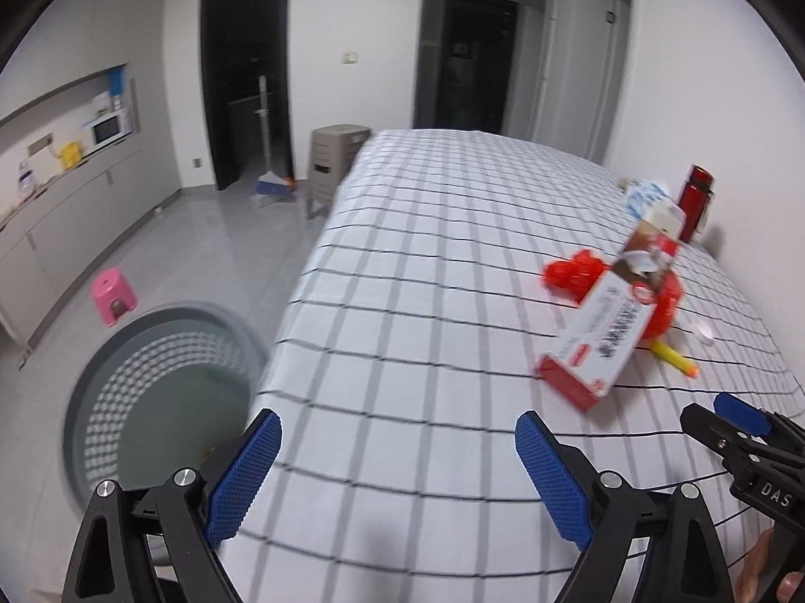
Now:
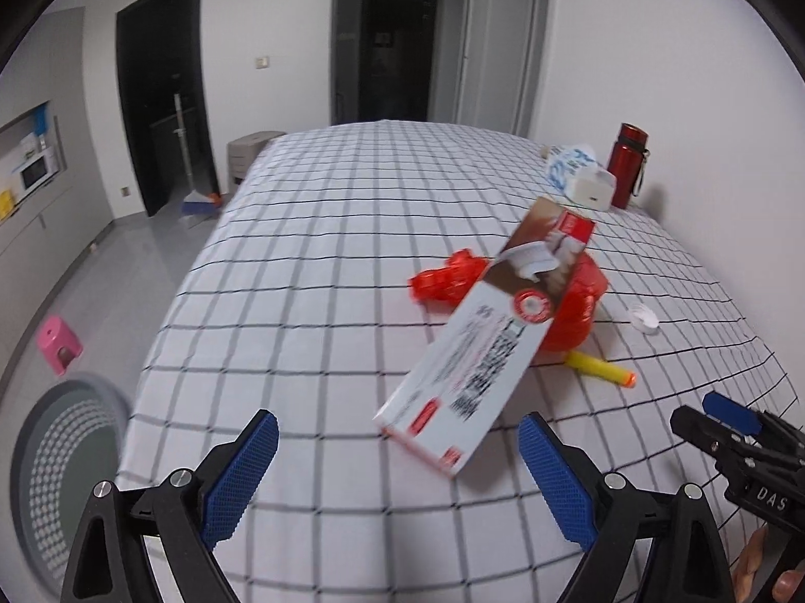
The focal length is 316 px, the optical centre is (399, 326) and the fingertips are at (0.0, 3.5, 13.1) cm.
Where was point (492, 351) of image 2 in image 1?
[620, 318]
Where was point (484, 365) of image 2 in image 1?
[616, 326]
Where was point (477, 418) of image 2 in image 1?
[613, 361]
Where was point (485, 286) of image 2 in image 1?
[612, 274]
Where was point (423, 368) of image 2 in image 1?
[576, 323]
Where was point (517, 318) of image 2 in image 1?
[633, 299]
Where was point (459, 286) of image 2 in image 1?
[584, 276]
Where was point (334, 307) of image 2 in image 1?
[482, 279]
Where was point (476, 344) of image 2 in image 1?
[609, 312]
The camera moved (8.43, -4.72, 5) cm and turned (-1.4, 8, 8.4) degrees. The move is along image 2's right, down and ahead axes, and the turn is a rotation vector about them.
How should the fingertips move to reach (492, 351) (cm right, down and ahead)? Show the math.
Match in image 1: (620, 318)
Lens distortion: too large to triangulate
Depth ~ 16.7 cm
Right of the camera ~ 5.1 cm
Down from the camera ~ 1.4 cm
From the fingertips = (right, down, depth) - fingertips = (5.1, 1.4, 16.7) - (0.0, 3.5, 13.1) = (5.1, -2.1, 3.6) cm
Between the fingers? no
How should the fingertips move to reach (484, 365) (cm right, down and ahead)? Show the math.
Match in image 1: (616, 326)
Lens distortion: too large to triangulate
Depth ~ 16.4 cm
Right of the camera = (x - centre x) * depth / focal length = (484 - 399) * 16.4 / 316 = 4.4 cm
Down from the camera = (y - centre y) * depth / focal length = (365 - 326) * 16.4 / 316 = 2.0 cm
From the fingertips = (right, down, depth) - fingertips = (4.4, 2.0, 16.4) - (0.0, 3.5, 13.1) = (4.4, -1.5, 3.3) cm
Between the fingers? no
